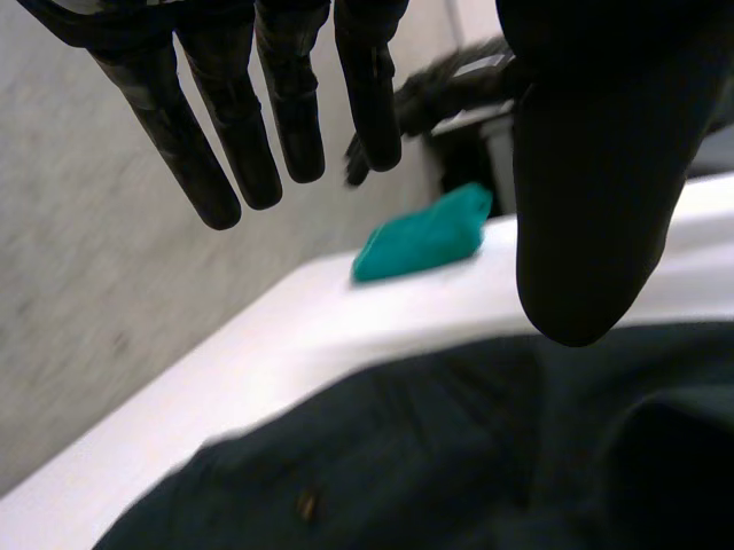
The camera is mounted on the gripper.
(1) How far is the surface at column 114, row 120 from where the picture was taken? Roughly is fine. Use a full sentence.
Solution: The depth of the surface at column 114, row 120 is 64 centimeters.
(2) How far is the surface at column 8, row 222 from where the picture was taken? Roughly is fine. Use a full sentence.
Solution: The depth of the surface at column 8, row 222 is 51 centimeters.
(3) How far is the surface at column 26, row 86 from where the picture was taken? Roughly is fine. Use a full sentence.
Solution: The depth of the surface at column 26, row 86 is 54 centimeters.
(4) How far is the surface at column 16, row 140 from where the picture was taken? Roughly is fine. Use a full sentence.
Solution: The depth of the surface at column 16, row 140 is 53 centimeters.
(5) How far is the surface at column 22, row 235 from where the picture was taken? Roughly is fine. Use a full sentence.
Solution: The depth of the surface at column 22, row 235 is 52 centimeters.
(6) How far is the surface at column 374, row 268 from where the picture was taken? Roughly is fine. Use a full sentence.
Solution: The depth of the surface at column 374, row 268 is 69 centimeters.
